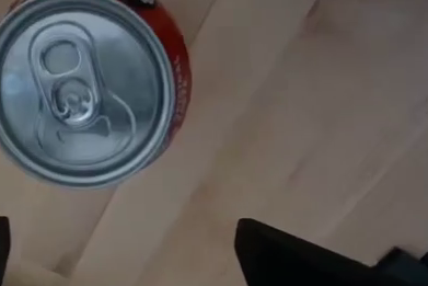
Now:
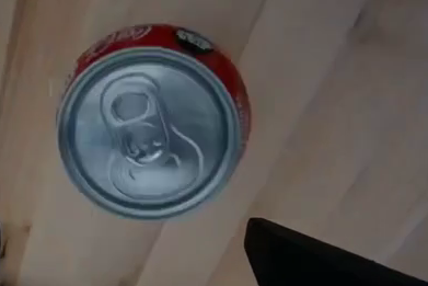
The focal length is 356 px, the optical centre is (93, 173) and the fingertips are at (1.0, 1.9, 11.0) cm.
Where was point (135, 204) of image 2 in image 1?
[63, 169]
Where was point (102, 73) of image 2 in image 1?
[33, 18]
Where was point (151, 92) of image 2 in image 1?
[84, 44]
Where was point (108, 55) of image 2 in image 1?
out of view
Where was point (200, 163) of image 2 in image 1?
[133, 128]
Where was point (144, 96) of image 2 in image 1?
[76, 48]
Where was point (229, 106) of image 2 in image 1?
[165, 69]
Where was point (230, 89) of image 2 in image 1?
[168, 50]
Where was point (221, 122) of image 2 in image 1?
[157, 85]
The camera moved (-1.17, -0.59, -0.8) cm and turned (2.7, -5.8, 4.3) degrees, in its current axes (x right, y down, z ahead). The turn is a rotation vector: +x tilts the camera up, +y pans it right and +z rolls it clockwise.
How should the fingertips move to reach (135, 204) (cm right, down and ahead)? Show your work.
In image 1: (63, 169)
Lens distortion: small
With the camera's turn undone = (63, 169) rotated by (-2.7, 5.8, -4.3) degrees = (99, 187)
Shift in x = 99 - 135 = -36 px
Pixels from centre = 99 - 93 = 6 px
Depth = (focal length * move right - pixels from centre * move ahead) / shift = (356 * (-1.17) - 6 * (-0.8)) / (-36) = (-416.52 - (-4.8)) / (-36) = -411.72 / (-36) = 11.4 cm
Right of the camera = (x - centre x) * depth / focal length = (135 - 93) * 11.4 / 356 = 1.3 cm
Down from the camera = (y - centre y) * depth / focal length = (204 - 173) * 11.4 / 356 = 1.0 cm
Offset = (right, down, depth) - fingertips = (1.3, 1.0, 11.4) - (1.0, 1.9, 11.0) = (0.3, -0.9, 0.4) cm
Between the fingers? maybe
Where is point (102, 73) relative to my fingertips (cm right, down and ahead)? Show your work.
In image 1: (33, 18)
Lens distortion: small
With the camera's turn undone = (33, 18) rotated by (-2.7, 5.8, -4.3) degrees = (60, 43)
Shift in x = 60 - 102 = -42 px
Pixels from centre = 60 - 93 = -33 px
Depth = (focal length * move right - pixels from centre * move ahead) / shift = (356 * (-1.17) - (-33) * (-0.8)) / (-42) = (-416.52 - 26.4) / (-42) = -442.92 / (-42) = 10.5 cm
Right of the camera = (x - centre x) * depth / focal length = (102 - 93) * 10.5 / 356 = 0.3 cm
Down from the camera = (y - centre y) * depth / focal length = (73 - 173) * 10.5 / 356 = -2.9 cm
Offset = (right, down, depth) - fingertips = (0.3, -2.9, 10.5) - (1.0, 1.9, 11.0) = (-0.7, -4.8, -0.5) cm
Between the fingers? no
